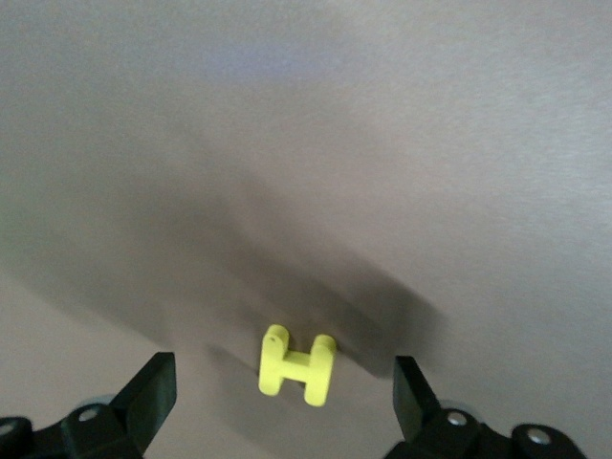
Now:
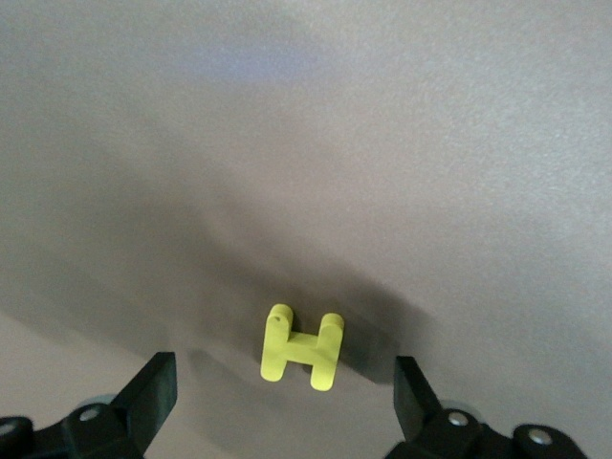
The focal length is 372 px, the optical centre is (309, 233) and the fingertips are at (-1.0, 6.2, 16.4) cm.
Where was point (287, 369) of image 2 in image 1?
[283, 385]
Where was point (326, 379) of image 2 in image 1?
[319, 395]
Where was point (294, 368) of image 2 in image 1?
[289, 384]
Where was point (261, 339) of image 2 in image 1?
[260, 356]
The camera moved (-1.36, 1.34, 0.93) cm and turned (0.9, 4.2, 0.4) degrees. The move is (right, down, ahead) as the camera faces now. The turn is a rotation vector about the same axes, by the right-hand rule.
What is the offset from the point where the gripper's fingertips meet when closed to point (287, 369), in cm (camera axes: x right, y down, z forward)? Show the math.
In image 1: (283, 385)
Lens distortion: small
Corrected for the turn = (283, 385) rotated by (-0.9, -4.2, -0.4) degrees = (256, 393)
Shift in x = 256 - 287 = -31 px
Pixels from centre = 256 - 309 = -53 px
Depth = (focal length * move right - pixels from centre * move ahead) / shift = (372 * (-1.36) - (-53) * 0.93) / (-31) = (-505.92 - (-49.29)) / (-31) = -456.63 / (-31) = 14.7 cm
Right of the camera = (x - centre x) * depth / focal length = (287 - 309) * 14.7 / 372 = -0.9 cm
Down from the camera = (y - centre y) * depth / focal length = (369 - 233) * 14.7 / 372 = 5.4 cm
Offset = (right, down, depth) - fingertips = (-0.9, 5.4, 14.7) - (-1.0, 6.2, 16.4) = (0.1, -0.8, -1.7) cm
If I closed now, would that point be between the fingertips? yes
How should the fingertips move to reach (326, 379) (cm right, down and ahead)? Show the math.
In image 1: (319, 395)
Lens distortion: small
Corrected for the turn = (319, 395) rotated by (-0.9, -4.2, -0.4) degrees = (293, 402)
Shift in x = 293 - 326 = -33 px
Pixels from centre = 293 - 309 = -16 px
Depth = (focal length * move right - pixels from centre * move ahead) / shift = (372 * (-1.36) - (-16) * 0.93) / (-33) = (-505.92 - (-14.88)) / (-33) = -491.04 / (-33) = 14.9 cm
Right of the camera = (x - centre x) * depth / focal length = (326 - 309) * 14.9 / 372 = 0.7 cm
Down from the camera = (y - centre y) * depth / focal length = (379 - 233) * 14.9 / 372 = 5.8 cm
Offset = (right, down, depth) - fingertips = (0.7, 5.8, 14.9) - (-1.0, 6.2, 16.4) = (1.7, -0.4, -1.5) cm
If I closed now, would that point be between the fingertips? yes
